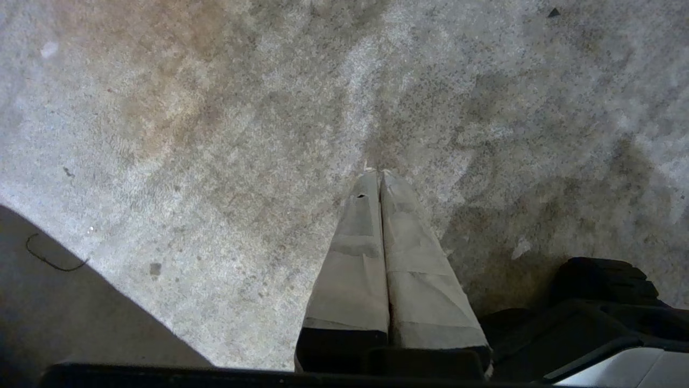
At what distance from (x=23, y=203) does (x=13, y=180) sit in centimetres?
3.7

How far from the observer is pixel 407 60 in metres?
0.47

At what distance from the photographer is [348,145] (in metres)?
0.49

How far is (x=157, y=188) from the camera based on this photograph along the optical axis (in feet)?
1.69

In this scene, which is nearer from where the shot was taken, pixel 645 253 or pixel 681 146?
pixel 681 146

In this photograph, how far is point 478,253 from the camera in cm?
52.4

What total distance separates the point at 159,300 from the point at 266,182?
0.26 meters

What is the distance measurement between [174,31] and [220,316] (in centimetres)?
42.6

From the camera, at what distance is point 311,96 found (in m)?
0.48

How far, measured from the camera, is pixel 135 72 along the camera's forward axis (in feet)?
1.58

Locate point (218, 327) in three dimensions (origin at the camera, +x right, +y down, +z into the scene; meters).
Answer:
(-0.203, 0.205, 0.557)

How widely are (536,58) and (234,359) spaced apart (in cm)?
63.9

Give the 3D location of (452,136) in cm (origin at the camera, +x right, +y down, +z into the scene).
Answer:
(15.2, -9.0, 48.8)

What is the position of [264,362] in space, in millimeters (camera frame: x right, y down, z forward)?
(-130, 266, 565)

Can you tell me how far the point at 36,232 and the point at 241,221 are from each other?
325 mm

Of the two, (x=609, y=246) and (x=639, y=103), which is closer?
(x=639, y=103)

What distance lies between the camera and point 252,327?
1.824ft

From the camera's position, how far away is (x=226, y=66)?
478 millimetres

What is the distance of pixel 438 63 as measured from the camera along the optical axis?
469mm

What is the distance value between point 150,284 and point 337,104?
40.4 cm

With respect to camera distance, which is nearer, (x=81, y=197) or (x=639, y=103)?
(x=639, y=103)
